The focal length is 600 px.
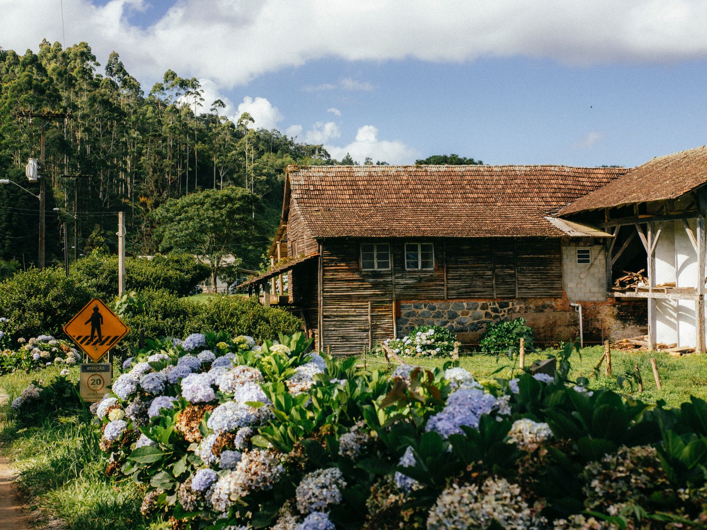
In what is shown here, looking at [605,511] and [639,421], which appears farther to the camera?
[639,421]

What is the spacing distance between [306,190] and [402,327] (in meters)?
6.67

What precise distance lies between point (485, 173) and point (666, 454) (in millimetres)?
24390

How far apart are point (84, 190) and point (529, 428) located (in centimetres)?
7369

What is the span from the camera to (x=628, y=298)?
2294 centimetres

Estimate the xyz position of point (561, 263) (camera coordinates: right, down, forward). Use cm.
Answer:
(787, -6, 2285)

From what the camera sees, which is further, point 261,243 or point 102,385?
point 261,243

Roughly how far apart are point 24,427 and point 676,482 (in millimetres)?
10157

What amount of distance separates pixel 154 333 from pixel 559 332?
14.5m

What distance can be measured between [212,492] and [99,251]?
38.7m

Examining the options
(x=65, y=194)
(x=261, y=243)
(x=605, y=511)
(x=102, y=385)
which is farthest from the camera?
(x=65, y=194)

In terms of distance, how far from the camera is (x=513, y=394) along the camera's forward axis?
3.29 metres

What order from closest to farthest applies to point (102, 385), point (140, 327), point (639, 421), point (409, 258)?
1. point (639, 421)
2. point (102, 385)
3. point (140, 327)
4. point (409, 258)

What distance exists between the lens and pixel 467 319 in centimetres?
2229

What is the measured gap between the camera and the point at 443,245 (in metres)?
22.2

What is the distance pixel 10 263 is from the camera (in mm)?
49423

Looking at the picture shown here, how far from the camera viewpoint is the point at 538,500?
2428 mm

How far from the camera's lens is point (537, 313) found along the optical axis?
890 inches

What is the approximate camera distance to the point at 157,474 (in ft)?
16.5

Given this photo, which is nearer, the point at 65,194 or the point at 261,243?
the point at 261,243

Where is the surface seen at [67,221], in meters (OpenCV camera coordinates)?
(-28.88, -4.41, 60.54)

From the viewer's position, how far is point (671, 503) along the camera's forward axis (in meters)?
2.27

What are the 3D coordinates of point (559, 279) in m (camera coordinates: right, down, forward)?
(7.78, 0.54, 22.80)
